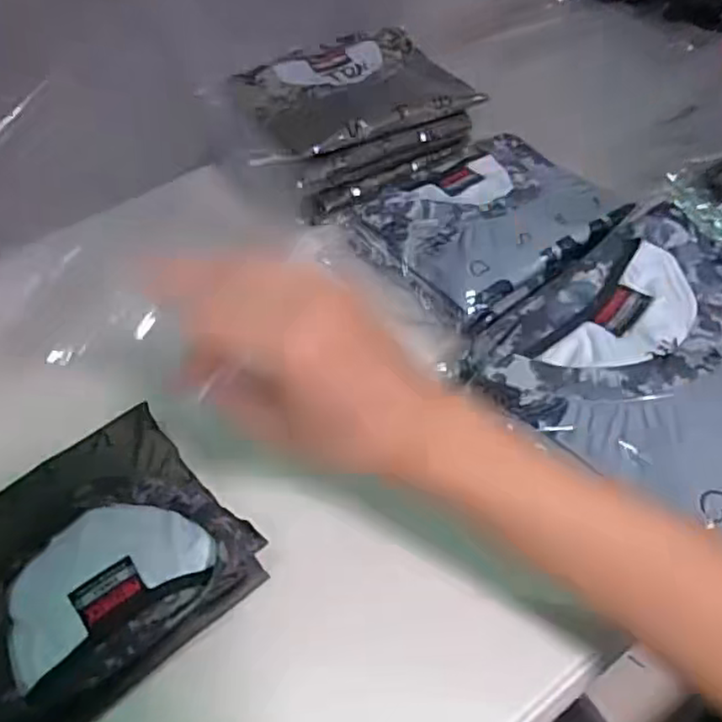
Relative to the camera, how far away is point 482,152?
0.64 metres

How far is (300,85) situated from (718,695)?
23.19 inches

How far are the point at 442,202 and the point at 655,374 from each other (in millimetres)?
248

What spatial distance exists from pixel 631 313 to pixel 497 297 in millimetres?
107

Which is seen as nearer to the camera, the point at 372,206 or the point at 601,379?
the point at 601,379

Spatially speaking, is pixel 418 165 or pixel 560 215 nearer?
pixel 560 215

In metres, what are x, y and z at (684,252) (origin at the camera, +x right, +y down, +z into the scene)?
(0.239, -0.080, 0.490)

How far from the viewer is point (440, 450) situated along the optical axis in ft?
0.99

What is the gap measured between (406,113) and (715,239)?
0.28 metres

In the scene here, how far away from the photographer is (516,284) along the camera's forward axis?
21.03 inches

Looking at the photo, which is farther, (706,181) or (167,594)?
(706,181)

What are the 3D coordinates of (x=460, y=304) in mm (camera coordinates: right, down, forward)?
(79, -45, 528)

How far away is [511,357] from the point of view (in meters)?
0.46

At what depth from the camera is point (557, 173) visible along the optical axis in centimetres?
63.1

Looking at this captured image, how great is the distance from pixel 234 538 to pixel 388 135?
385 millimetres

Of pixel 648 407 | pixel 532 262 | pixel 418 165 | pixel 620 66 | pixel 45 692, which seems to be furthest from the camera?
pixel 620 66

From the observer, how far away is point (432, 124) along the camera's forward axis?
2.032ft

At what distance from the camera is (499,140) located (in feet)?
2.16

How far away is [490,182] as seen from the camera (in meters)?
0.60

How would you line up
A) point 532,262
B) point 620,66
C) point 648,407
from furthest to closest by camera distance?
point 620,66 > point 532,262 > point 648,407

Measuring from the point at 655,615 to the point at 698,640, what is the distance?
0.02 metres

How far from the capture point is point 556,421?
1.386ft

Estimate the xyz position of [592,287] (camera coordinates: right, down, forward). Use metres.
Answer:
(0.168, -0.053, 0.481)
